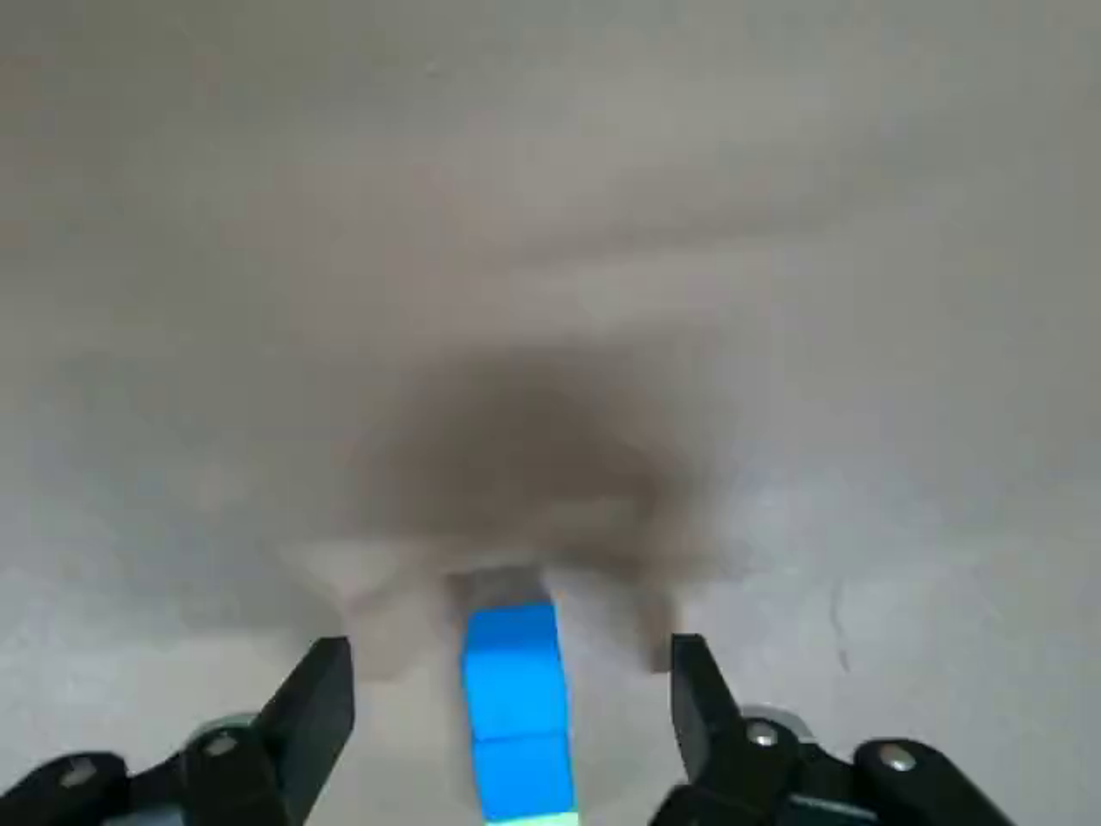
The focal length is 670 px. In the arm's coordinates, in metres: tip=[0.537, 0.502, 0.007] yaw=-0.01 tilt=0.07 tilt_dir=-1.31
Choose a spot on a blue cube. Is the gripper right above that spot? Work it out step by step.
Blue cube: at (511, 687)
Where the gripper would land: (516, 649)
Gap right in the picture ≈ 0.000 m
Gap up in the picture ≈ 0.003 m
Picture right, in the arm's axes = (cos(yaw), sin(yaw)) = (cos(-0.01), sin(-0.01)) = (1.000, -0.010)
Picture up, in the arm's axes = (-sin(yaw), cos(yaw)) = (0.010, 1.000)
Move = gap right × picture right + gap up × picture up = 0.000 × (1.000, -0.010) + 0.003 × (0.010, 1.000) = (0.000, 0.003) m
Target = tip + move = (0.537, 0.502) + (0.000, 0.003) = (0.537, 0.505) m
Distance to move = √(0.000² + 0.003²) = 0.003 m
Lined up (within 0.02 m)? 0.003 < 0.02, so yes
